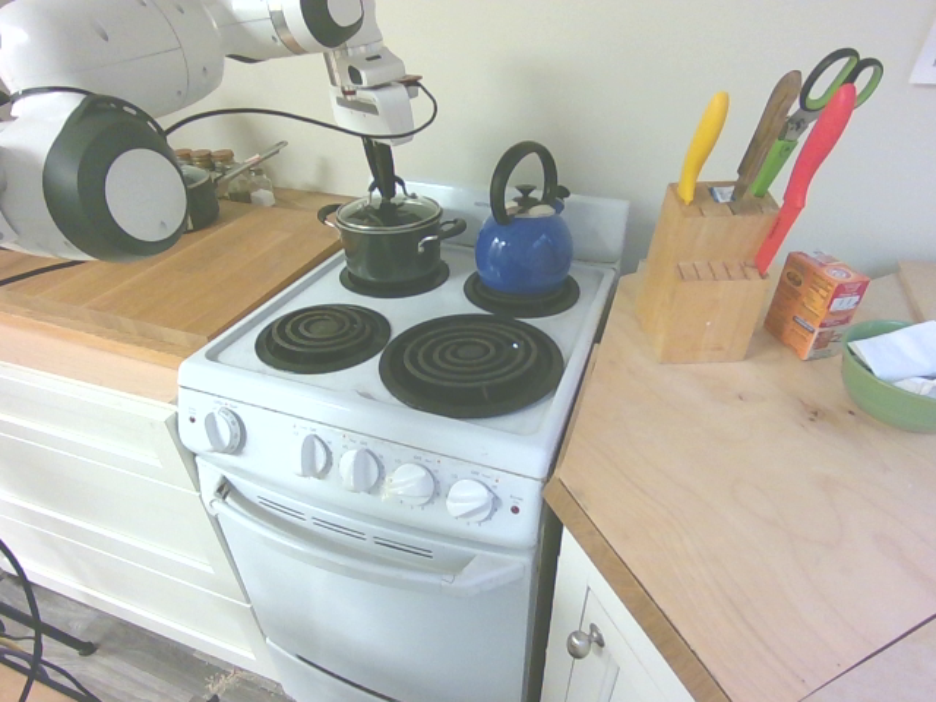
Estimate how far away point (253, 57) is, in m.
0.728
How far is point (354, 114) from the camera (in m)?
0.841
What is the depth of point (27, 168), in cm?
39.6
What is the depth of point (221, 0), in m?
0.673
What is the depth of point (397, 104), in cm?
75.8
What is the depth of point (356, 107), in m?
0.832
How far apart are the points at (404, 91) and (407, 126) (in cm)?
4.4
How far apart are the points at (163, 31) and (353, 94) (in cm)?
35.4
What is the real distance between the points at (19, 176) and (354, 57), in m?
0.476
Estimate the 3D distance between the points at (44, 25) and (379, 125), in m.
0.427
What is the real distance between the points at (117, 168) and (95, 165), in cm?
1.3
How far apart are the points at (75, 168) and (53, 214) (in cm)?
3.8
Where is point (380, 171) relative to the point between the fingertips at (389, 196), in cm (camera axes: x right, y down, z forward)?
-0.8, -2.7, -4.2
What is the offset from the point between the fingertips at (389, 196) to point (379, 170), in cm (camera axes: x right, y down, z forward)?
-1.0, -2.9, -4.0
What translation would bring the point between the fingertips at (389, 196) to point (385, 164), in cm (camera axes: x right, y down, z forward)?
-0.1, -3.7, -4.4
